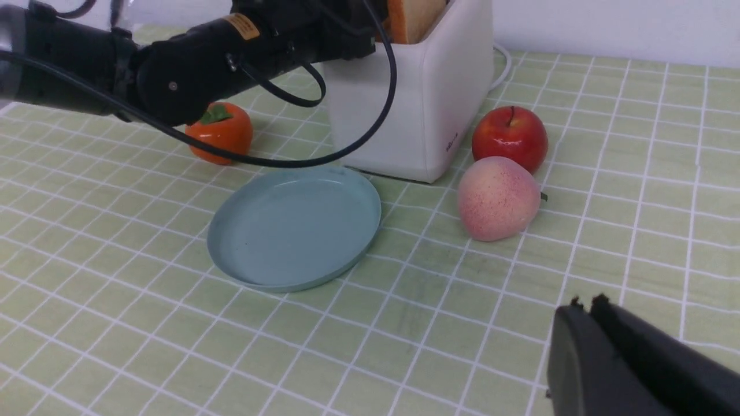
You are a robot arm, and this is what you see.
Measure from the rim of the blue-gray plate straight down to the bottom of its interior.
0.6in
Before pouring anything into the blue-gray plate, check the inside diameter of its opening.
6.9in
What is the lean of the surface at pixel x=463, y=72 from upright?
0°
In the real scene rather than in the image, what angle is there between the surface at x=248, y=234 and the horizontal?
4°
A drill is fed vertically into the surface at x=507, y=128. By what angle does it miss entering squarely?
18°
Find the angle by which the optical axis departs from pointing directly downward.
48°
